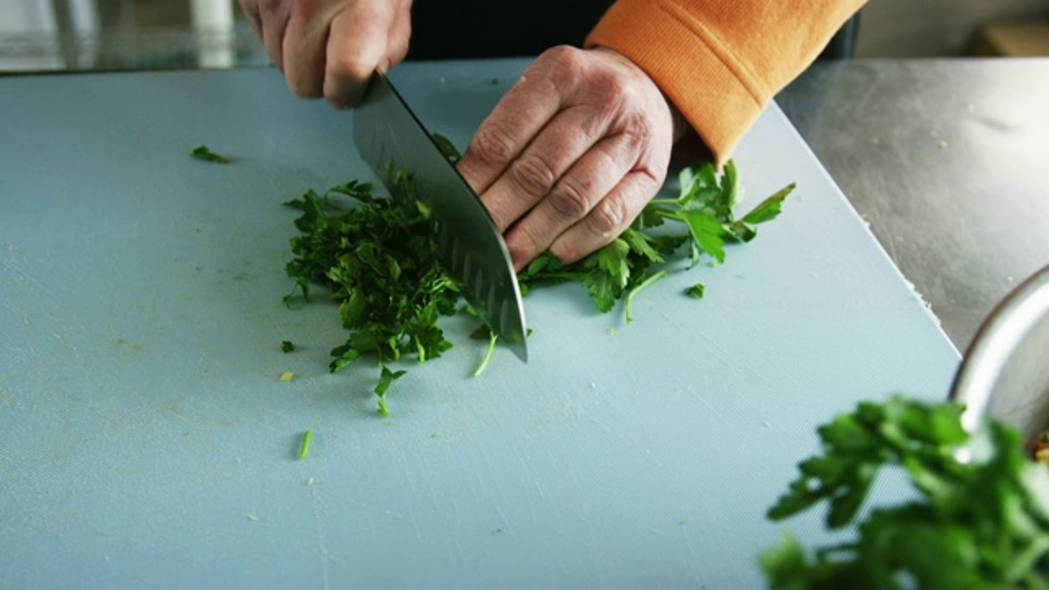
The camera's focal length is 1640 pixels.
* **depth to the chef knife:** 938 millimetres
